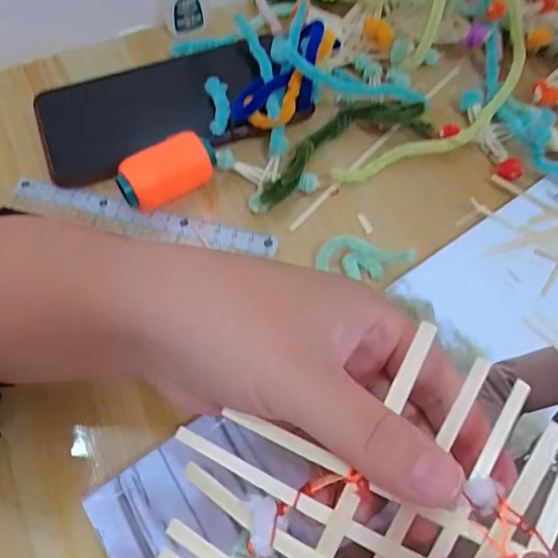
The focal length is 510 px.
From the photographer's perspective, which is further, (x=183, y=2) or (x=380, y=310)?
(x=183, y=2)

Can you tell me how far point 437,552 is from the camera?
151 mm

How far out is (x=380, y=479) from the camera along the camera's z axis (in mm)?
146

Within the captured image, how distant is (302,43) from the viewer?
1.071 feet

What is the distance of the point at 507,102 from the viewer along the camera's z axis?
1.065 ft

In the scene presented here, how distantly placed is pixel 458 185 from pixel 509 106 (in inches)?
2.85

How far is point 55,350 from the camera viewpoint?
18.3 centimetres

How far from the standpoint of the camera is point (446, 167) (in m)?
0.30

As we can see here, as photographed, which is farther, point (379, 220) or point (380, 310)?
point (379, 220)

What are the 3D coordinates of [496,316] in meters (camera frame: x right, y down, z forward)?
(0.110, 0.019, 0.258)

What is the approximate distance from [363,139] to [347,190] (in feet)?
0.13

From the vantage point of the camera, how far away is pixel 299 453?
0.17m

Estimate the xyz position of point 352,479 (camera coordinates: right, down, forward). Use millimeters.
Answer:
(23, 62, 158)

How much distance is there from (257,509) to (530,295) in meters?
0.18

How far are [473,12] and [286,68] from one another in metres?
0.15

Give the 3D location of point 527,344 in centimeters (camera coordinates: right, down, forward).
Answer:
(12.3, 3.2, 25.2)

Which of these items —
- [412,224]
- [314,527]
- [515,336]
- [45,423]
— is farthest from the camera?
[412,224]

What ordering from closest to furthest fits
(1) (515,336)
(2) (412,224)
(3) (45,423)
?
(3) (45,423) < (1) (515,336) < (2) (412,224)

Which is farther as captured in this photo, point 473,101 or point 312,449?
point 473,101

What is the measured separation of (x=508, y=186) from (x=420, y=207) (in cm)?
5.4

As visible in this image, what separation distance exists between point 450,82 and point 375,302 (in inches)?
9.32

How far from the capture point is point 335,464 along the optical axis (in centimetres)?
16.1

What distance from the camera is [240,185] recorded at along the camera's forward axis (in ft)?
0.99
